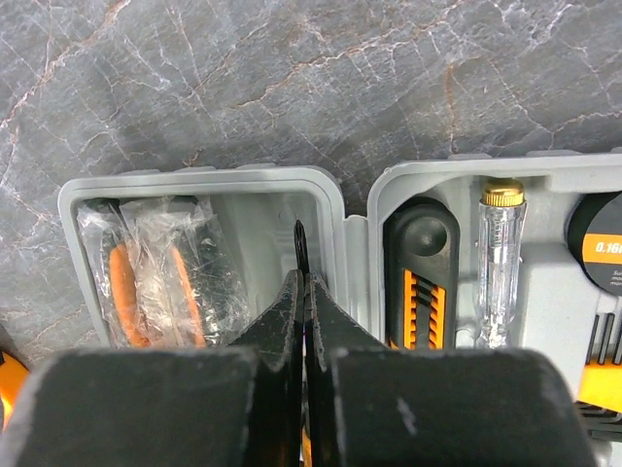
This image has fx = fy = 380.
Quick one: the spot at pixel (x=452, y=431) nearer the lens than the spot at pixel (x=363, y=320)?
Yes.
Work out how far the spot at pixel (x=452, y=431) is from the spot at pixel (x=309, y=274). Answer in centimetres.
Around 11.0 centimeters, point to point.
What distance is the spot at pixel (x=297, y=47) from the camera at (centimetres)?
About 13.9 centimeters from the camera.
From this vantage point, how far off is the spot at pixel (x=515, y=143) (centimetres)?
Roughly 13.6 centimeters from the viewpoint.
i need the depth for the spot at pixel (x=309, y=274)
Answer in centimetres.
Looks like 14.0 centimeters.
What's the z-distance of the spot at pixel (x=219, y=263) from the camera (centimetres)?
Its depth is about 15.3 centimeters.
